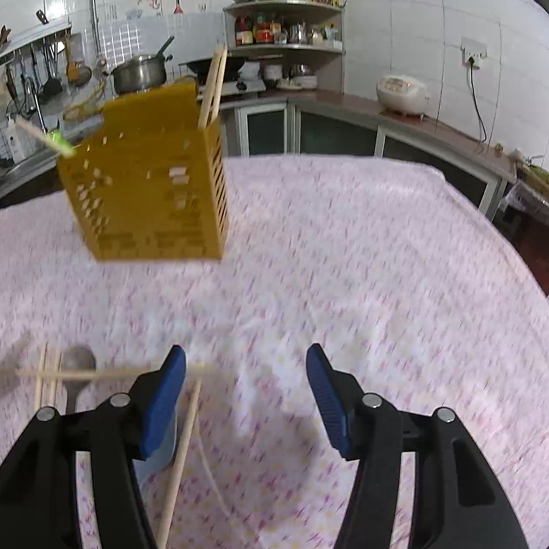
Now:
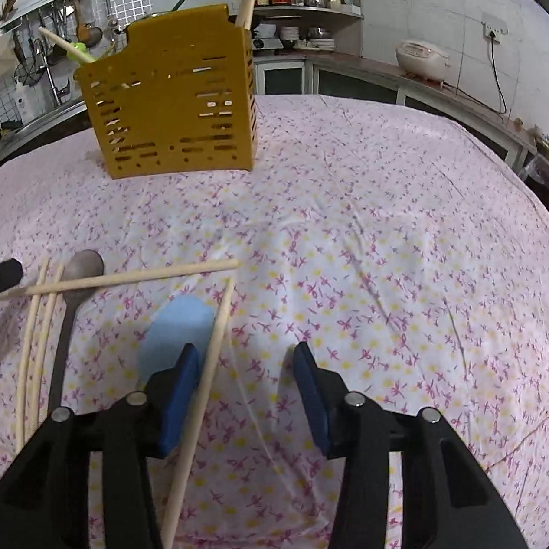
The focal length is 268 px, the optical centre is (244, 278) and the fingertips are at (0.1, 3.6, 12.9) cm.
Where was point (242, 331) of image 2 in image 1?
[206, 423]
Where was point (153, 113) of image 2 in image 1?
[129, 208]
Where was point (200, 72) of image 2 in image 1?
[169, 172]
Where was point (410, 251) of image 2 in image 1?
[358, 346]
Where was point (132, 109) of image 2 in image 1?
[110, 201]
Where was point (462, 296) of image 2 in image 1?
[407, 382]
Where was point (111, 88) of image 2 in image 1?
[89, 181]
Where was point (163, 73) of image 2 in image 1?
[136, 169]
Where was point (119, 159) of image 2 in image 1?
[101, 245]
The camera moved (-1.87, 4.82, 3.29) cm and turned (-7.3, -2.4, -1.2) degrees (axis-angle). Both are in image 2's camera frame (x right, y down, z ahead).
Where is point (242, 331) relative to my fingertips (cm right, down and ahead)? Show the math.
In image 1: (206, 423)
Lens distortion: too large to triangulate
Depth by eye ~ 13.6 cm
Right of the camera = (x - centre x) * depth / focal length = (242 - 244) * 13.6 / 268 = -0.1 cm
Down from the camera = (y - centre y) * depth / focal length = (331 - 278) * 13.6 / 268 = 2.7 cm
From the fingertips = (right, down, depth) - fingertips = (-0.1, 2.7, 13.6) - (0.1, 3.6, 12.9) = (-0.2, -0.9, 0.7) cm
Would closing now pinch that exact spot? maybe
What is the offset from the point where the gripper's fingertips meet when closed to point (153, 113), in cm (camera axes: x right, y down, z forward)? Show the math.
In image 1: (129, 208)
Lens distortion: too large to triangulate
Depth by eye ~ 19.1 cm
Right of the camera ~ -8.0 cm
Down from the camera ~ -14.4 cm
From the fingertips = (right, down, depth) - fingertips = (-8.0, -14.4, 19.1) - (0.1, 3.6, 12.9) = (-8.1, -18.0, 6.2) cm
Would closing now pinch that exact spot? no
